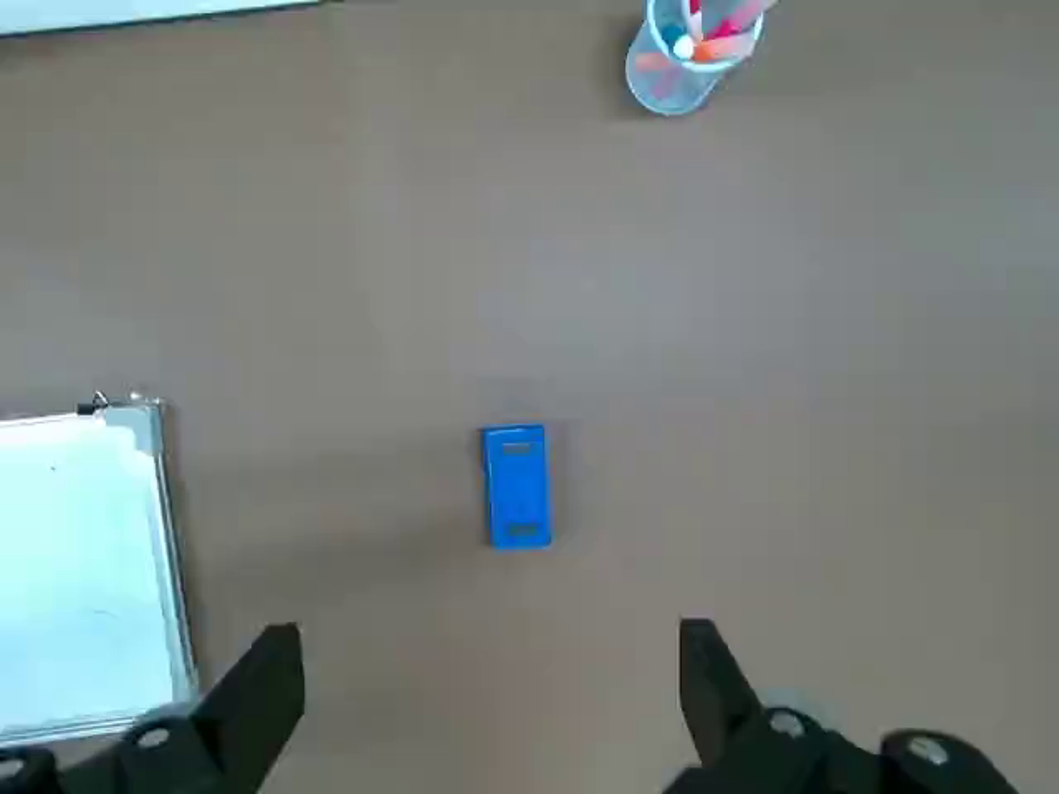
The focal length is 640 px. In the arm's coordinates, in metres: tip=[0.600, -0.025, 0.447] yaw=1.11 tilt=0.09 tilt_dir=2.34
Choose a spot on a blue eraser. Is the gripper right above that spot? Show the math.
Blue eraser: at (513, 447)
Spot straight below the gripper: (510, 446)
Offset right in the picture ≈ 0.003 m
Offset up in the picture ≈ -0.001 m
Picture right, in the arm's axes = (cos(yaw), sin(yaw)) = (cos(1.11), sin(1.11)) = (0.445, 0.896)
Picture up, in the arm's axes = (-sin(yaw), cos(yaw)) = (-0.896, 0.445)
Move = offset right × picture right + offset up × picture up = 0.003 × (0.445, 0.896) + (-0.001) × (-0.896, 0.445) = (0.002, 0.002) m
Goal = tip + move = (0.600, -0.025) + (0.002, 0.002) = (0.602, -0.023) m
Length of the move = √(0.002² + 0.002²) = 0.003 m
Lined up (within 0.02 m)? 0.003 < 0.02, so yes
